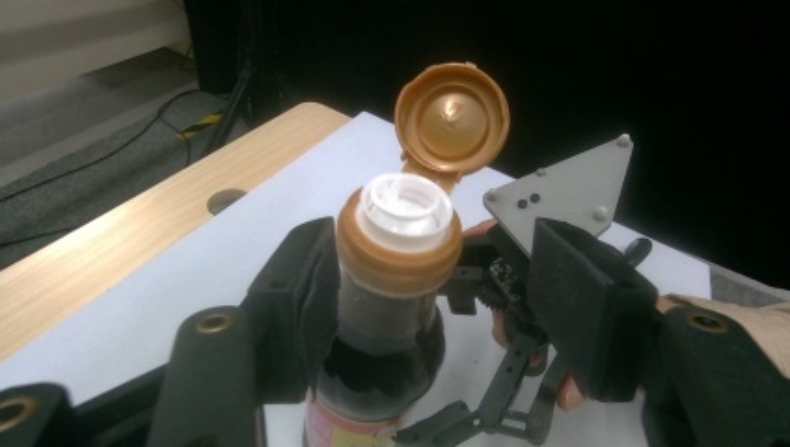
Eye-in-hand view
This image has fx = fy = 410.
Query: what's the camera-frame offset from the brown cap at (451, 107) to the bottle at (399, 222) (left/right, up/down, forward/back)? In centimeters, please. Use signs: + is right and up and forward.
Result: (-1.8, -4.0, -2.1)
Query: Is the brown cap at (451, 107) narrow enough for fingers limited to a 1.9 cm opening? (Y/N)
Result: N
